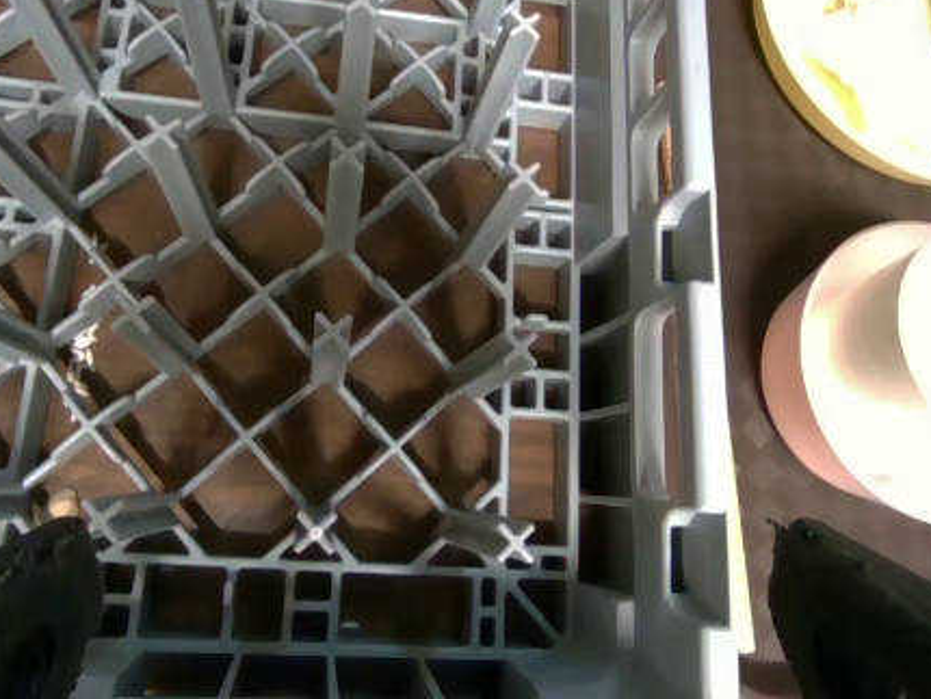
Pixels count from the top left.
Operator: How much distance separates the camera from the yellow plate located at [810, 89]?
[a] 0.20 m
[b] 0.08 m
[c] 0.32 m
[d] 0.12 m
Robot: [c]
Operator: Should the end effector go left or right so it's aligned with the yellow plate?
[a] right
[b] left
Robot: [a]
